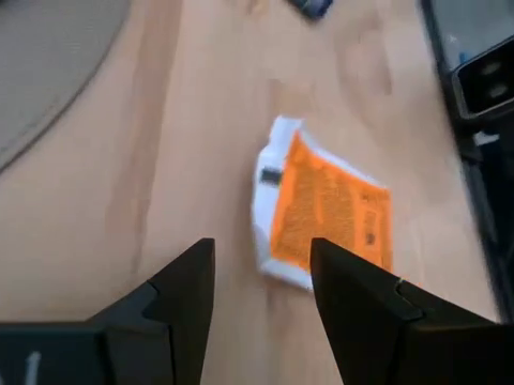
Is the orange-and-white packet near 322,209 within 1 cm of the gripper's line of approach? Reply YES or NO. NO.
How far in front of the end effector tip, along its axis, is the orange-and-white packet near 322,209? 3.8 cm.
